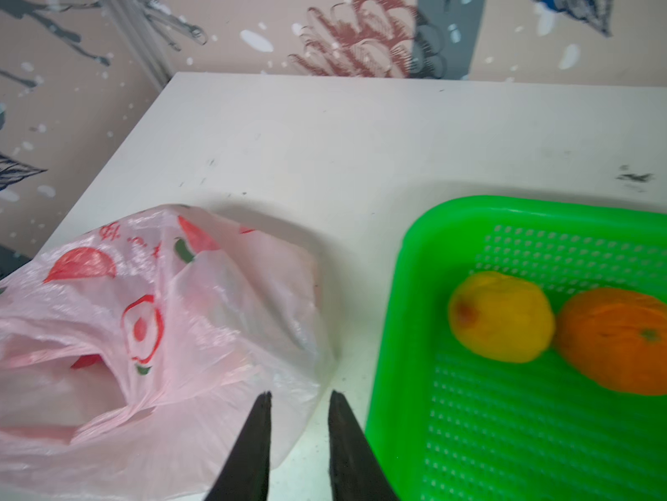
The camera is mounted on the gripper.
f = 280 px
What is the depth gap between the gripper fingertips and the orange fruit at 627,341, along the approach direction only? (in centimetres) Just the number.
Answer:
7.7
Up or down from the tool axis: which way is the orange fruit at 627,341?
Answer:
down
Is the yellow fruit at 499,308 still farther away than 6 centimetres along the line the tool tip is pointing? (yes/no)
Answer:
yes
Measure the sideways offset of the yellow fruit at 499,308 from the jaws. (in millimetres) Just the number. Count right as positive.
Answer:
+152
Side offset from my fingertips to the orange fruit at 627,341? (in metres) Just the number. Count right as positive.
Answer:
+0.222
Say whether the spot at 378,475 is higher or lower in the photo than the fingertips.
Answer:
lower
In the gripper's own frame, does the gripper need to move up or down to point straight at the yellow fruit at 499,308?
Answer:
down
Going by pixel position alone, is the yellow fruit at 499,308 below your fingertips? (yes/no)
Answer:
no
